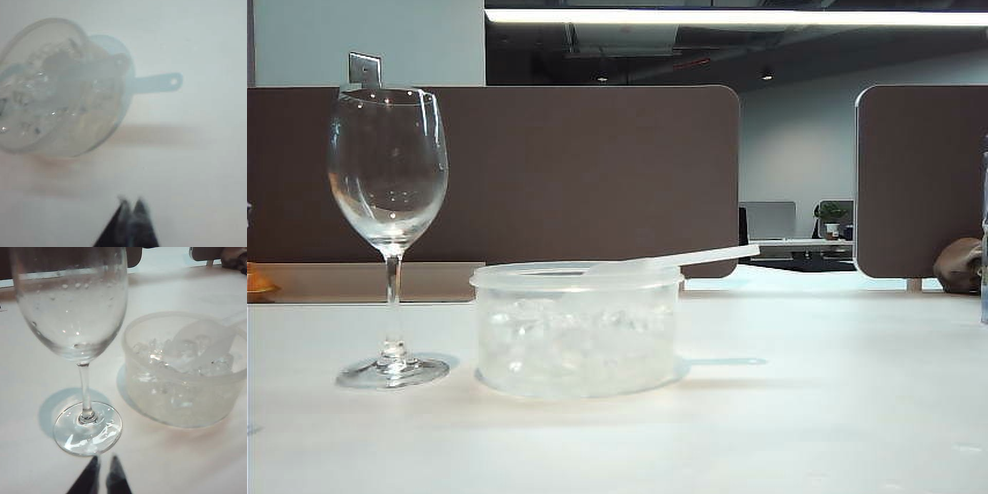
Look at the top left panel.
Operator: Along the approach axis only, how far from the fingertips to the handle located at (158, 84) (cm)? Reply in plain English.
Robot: In the gripper's forward direction, the gap from the tips to the handle located at (158, 84) measures 24.8cm.
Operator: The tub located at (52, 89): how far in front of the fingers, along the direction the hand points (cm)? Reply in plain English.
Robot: The along-axis distance from the fingertips to the tub located at (52, 89) works out to 22.7cm.
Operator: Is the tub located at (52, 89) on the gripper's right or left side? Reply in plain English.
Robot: The lateral correction needed for the tub located at (52, 89) is to the left.
